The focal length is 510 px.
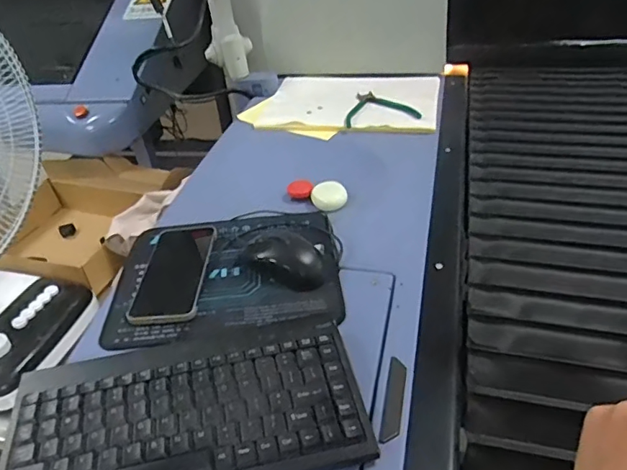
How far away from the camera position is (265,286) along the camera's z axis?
571 millimetres

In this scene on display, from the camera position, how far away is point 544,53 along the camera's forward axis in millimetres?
1112

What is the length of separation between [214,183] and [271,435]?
0.468 metres

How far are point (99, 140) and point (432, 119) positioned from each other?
1.029 m

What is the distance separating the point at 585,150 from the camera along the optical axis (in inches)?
30.45

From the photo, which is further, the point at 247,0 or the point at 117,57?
the point at 117,57

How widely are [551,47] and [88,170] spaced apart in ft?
3.752

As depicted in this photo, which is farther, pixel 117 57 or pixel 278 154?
pixel 117 57

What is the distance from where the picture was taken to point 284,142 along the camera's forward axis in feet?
2.770

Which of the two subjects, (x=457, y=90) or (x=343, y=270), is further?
(x=457, y=90)

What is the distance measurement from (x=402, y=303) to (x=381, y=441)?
160 millimetres

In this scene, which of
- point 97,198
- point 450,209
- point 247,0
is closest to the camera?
point 450,209

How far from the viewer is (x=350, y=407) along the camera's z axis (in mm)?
417

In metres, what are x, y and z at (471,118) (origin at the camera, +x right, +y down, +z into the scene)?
(0.261, -0.194, 0.870)

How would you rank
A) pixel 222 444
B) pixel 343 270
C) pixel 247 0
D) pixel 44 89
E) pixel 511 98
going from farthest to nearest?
1. pixel 44 89
2. pixel 247 0
3. pixel 511 98
4. pixel 343 270
5. pixel 222 444

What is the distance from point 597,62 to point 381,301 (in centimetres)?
79.9

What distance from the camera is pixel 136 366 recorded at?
0.454 metres

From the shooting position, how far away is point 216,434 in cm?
40.4

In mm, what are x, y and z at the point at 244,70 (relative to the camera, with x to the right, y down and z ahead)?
(-139, -328, 1006)

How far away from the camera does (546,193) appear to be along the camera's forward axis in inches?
27.29

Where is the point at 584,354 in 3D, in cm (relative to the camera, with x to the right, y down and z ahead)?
(24.6, 10.9, 48.5)

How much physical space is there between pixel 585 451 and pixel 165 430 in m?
0.302

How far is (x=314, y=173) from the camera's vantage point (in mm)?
784
